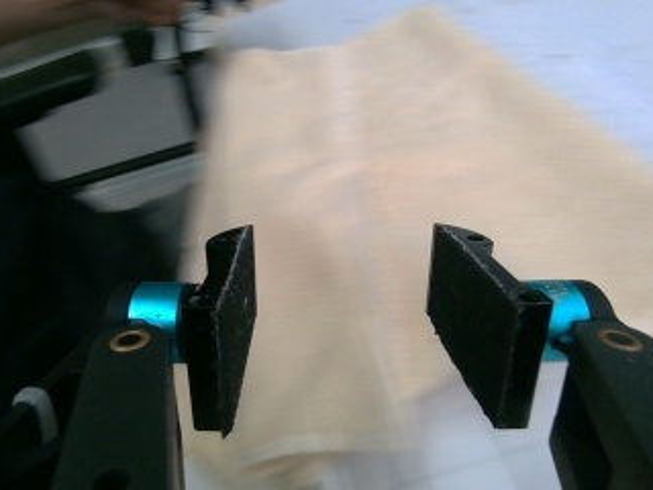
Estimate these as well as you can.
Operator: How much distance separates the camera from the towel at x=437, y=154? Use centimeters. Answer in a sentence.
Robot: The towel at x=437, y=154 appears at a camera distance of 30 centimeters.
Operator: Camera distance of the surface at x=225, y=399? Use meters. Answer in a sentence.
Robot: Relative to the camera, the surface at x=225, y=399 sits at a depth of 0.08 meters.
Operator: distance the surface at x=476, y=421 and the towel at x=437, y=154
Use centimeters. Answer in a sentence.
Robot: Taking depth into account, the surface at x=476, y=421 and the towel at x=437, y=154 are 18 centimeters apart.
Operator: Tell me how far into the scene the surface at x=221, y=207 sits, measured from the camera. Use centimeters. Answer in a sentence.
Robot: The distance from the camera to the surface at x=221, y=207 is 29 centimeters.
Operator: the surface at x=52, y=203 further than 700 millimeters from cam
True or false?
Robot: False
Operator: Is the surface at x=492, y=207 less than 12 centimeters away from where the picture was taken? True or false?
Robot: False
